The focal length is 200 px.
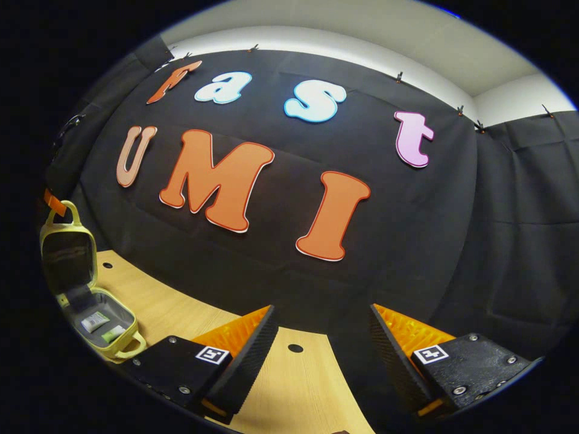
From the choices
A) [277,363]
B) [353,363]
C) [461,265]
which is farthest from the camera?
[353,363]

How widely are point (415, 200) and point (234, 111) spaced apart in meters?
0.733

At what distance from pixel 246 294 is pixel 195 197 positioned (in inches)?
15.63

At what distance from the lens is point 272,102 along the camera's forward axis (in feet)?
1.889

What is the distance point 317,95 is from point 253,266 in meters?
0.704

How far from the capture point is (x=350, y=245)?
0.572 metres

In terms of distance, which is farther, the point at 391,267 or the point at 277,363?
the point at 391,267

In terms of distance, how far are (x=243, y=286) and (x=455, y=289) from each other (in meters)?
0.808

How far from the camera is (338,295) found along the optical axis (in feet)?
1.905

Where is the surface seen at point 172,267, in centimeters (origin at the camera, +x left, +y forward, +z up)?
(44.6, 60.7, -20.5)

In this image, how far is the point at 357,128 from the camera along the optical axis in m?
0.562

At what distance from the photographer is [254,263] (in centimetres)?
58.5

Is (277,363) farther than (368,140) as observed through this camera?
No

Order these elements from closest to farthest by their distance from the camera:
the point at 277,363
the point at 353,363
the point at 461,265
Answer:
the point at 277,363 → the point at 461,265 → the point at 353,363

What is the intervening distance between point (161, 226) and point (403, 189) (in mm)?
867

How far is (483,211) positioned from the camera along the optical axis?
486 millimetres

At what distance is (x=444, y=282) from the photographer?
0.558 metres

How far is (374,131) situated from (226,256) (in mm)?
685

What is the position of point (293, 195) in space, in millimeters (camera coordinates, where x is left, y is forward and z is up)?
(-11, 573, 72)

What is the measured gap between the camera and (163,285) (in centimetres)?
62.9

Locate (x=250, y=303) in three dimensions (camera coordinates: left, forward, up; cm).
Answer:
(14.5, 59.8, -33.2)

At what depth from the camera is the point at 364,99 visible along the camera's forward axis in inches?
22.11
